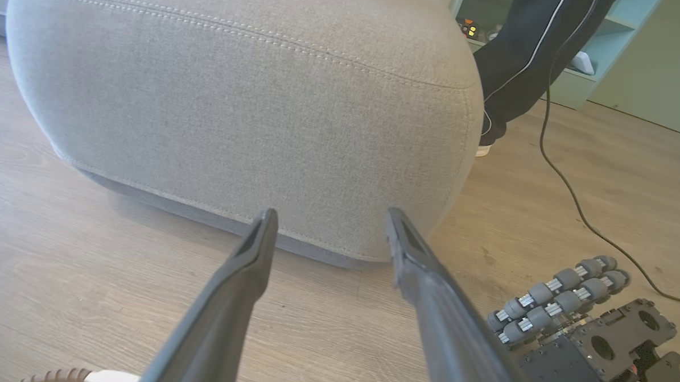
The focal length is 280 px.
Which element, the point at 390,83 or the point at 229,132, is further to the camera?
the point at 229,132

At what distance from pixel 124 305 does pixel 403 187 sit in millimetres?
402

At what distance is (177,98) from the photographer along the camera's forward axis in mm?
273

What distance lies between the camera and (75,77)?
28.7 cm

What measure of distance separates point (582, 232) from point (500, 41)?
0.53m

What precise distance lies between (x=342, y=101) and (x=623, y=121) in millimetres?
2068

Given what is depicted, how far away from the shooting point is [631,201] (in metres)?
0.88

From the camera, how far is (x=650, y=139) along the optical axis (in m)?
1.39

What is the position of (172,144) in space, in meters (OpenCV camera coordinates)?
(-0.187, -0.053, 0.309)

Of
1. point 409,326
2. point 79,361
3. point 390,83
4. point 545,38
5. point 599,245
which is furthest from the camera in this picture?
point 599,245

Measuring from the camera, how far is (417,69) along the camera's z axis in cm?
24.6

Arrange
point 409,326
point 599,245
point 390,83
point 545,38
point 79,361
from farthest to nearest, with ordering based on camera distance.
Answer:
point 599,245, point 545,38, point 409,326, point 79,361, point 390,83

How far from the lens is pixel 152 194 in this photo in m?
0.39

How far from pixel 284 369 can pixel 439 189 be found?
29.6cm

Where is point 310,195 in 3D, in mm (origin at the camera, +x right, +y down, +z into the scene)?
(-33, 5, 308)

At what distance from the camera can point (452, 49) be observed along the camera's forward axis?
0.28m

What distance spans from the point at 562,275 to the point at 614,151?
1296 millimetres

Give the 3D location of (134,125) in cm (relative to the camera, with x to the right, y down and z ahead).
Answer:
(-23.1, -7.4, 30.7)

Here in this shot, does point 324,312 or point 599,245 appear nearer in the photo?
point 324,312

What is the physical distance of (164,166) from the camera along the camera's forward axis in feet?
1.10

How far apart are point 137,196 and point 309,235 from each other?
10.98 inches

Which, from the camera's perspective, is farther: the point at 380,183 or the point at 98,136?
the point at 98,136

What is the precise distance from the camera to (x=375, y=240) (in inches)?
13.27
